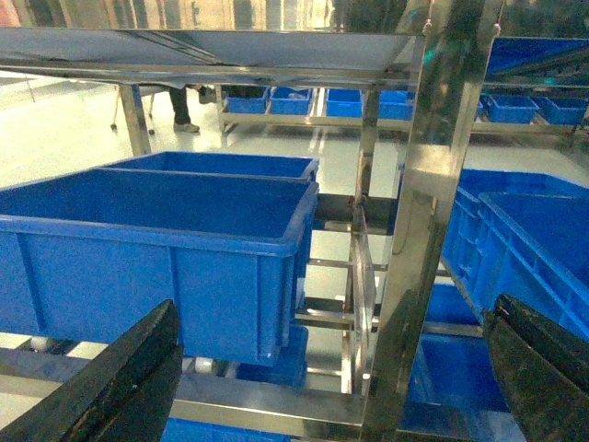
Question: Depth to pixel (27, 198), please. (Unit: cm) Use a full sentence.
Answer: Pixel (27, 198) has a depth from the camera of 60 centimeters.

Question: Depth to pixel (45, 318), please. (Unit: cm) Use a full sentence.
Answer: Pixel (45, 318) has a depth from the camera of 48 centimeters.

Question: Depth to pixel (131, 110), please. (Unit: cm) Use a full sentence.
Answer: Pixel (131, 110) has a depth from the camera of 101 centimeters.

Question: Depth to pixel (174, 261), please. (Unit: cm) Use a full sentence.
Answer: Pixel (174, 261) has a depth from the camera of 42 centimeters.

